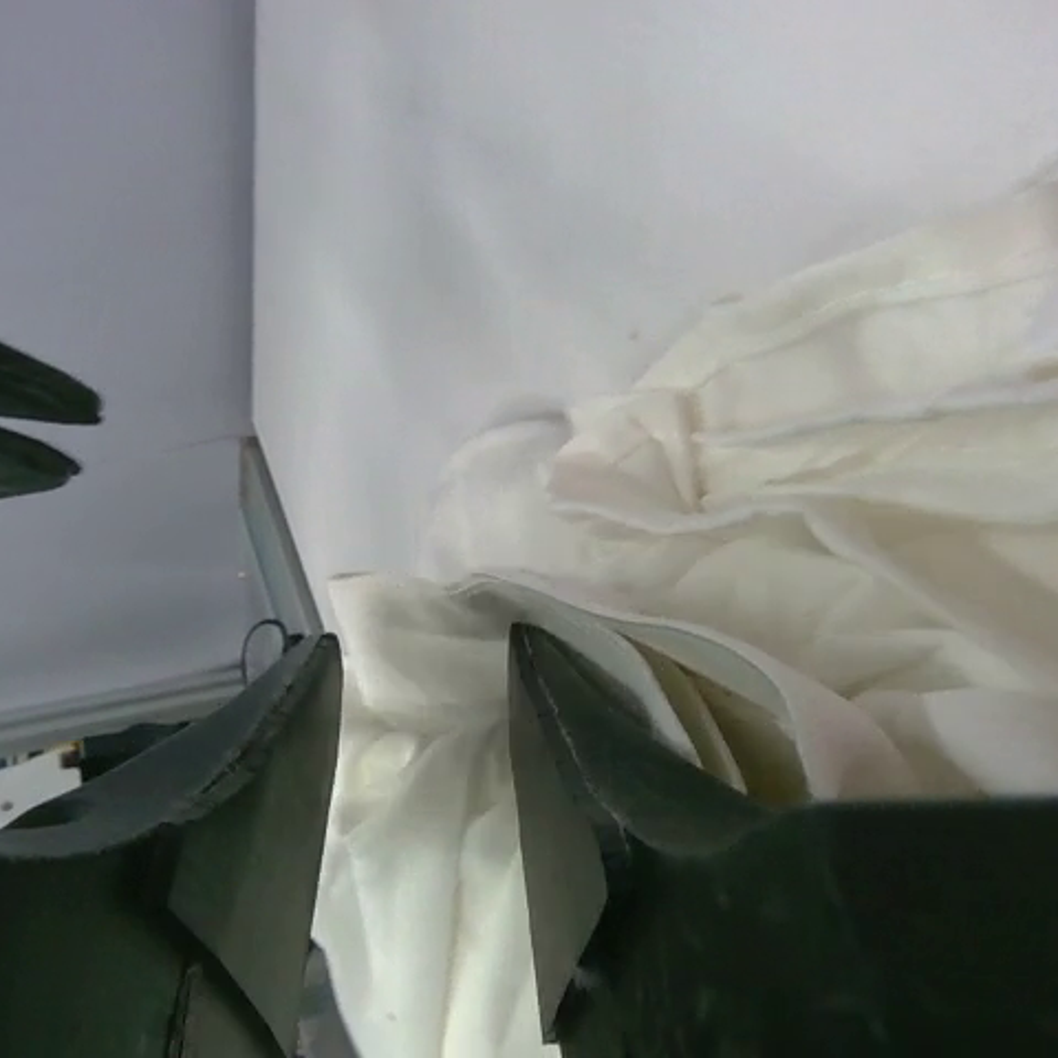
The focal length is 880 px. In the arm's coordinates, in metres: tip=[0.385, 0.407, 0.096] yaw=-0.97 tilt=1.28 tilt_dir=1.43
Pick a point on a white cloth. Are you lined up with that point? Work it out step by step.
White cloth: at (854, 538)
Going straight down, the gripper lands at: (476, 641)
Offset right in the picture ≈ 0.050 m
Offset up in the picture ≈ 0.023 m
Picture right, in the arm's axes = (cos(yaw), sin(yaw)) = (cos(-0.97), sin(-0.97)) = (0.565, -0.825)
Picture up, in the arm's axes = (-sin(yaw), cos(yaw)) = (0.825, 0.565)
Move = offset right × picture right + offset up × picture up = 0.050 × (0.565, -0.825) + 0.023 × (0.825, 0.565) = (0.047, -0.028) m
New position = tip + move = (0.385, 0.407) + (0.047, -0.028) = (0.432, 0.379) m
Distance to move = √(0.047² + (-0.028)²) = 0.055 m
Lined up (within 0.02 m)? 0.055 ≥ 0.02, so no
